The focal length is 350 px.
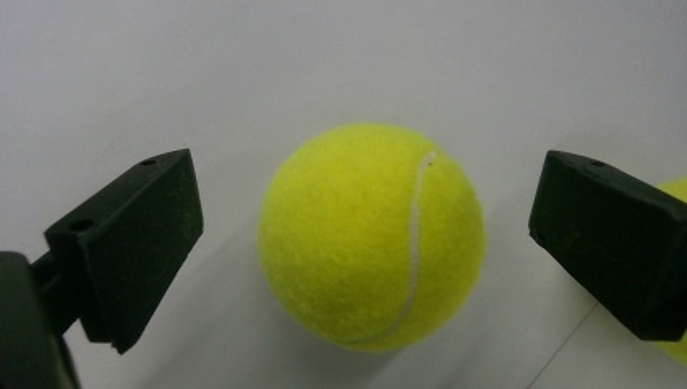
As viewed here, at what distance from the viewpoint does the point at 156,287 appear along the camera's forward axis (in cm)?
7.4

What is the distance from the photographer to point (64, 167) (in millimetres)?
135

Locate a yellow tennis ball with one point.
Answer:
(371, 235)

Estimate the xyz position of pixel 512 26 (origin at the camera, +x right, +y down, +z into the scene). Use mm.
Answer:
(82, -82, 170)

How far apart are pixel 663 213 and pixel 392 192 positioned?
0.05m

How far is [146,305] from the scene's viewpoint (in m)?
0.07

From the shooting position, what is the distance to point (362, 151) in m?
0.08

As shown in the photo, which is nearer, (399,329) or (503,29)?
(399,329)

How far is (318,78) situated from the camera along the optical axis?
15.3 cm

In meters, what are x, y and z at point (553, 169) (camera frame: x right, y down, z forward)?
(0.051, -0.006, 0.085)

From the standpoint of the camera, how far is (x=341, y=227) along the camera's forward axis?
77 mm

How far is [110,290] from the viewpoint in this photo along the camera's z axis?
0.06 meters

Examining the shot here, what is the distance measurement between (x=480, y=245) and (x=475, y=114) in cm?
8.4

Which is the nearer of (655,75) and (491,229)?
(491,229)

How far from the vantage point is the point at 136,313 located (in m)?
0.07

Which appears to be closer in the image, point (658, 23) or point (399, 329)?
point (399, 329)

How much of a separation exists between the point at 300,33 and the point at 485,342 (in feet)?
0.49

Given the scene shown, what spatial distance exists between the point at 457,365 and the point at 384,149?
0.310 ft
